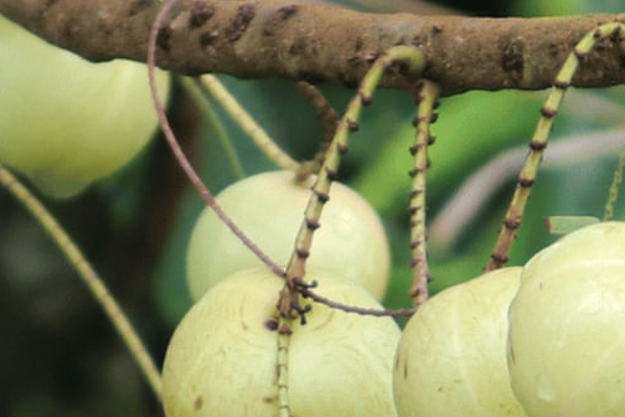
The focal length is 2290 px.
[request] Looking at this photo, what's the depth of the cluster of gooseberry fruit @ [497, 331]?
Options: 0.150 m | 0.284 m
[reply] 0.284 m
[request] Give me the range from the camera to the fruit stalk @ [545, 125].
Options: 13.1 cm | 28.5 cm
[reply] 28.5 cm
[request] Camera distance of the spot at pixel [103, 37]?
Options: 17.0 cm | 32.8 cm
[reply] 32.8 cm
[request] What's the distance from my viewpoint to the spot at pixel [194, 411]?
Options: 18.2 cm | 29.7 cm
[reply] 29.7 cm
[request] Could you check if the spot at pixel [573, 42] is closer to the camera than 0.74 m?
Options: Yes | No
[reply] Yes
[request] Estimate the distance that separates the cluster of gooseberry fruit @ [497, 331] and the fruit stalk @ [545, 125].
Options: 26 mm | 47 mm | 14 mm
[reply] 26 mm
